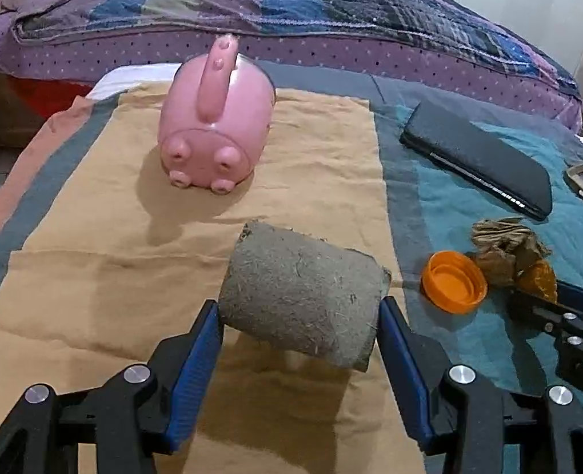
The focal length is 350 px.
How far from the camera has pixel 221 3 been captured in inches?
27.94

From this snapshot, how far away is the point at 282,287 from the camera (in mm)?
115

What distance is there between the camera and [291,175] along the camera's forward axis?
0.244 m

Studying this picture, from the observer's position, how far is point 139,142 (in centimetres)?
25.0

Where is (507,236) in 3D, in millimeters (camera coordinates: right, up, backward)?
(130, -1, -185)

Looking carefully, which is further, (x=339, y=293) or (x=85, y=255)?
(x=85, y=255)

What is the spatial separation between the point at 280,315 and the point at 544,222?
0.866ft

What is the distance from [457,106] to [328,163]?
20.2 cm

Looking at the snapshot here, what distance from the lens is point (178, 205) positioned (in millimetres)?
212

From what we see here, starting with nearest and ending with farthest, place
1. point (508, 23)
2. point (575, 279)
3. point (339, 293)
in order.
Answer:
point (339, 293)
point (575, 279)
point (508, 23)

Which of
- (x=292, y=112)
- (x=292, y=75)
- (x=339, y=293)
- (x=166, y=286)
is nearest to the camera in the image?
(x=339, y=293)

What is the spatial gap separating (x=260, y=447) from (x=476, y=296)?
0.144 m

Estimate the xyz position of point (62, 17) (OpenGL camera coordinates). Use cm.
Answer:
(-63.7, 59.2, -67.7)

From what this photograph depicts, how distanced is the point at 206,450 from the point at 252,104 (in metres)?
0.187

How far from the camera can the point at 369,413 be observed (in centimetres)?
14.1

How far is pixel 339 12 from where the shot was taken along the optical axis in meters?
0.713

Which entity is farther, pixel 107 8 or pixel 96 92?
pixel 107 8

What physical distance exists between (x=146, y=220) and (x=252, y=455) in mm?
143

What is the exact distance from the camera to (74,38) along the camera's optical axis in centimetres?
67.6

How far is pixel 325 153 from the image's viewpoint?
0.263 m

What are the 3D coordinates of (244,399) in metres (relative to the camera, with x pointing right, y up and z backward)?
(-0.020, -0.069, -0.138)

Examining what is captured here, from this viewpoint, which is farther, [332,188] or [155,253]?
[332,188]

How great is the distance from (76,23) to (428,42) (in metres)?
0.901
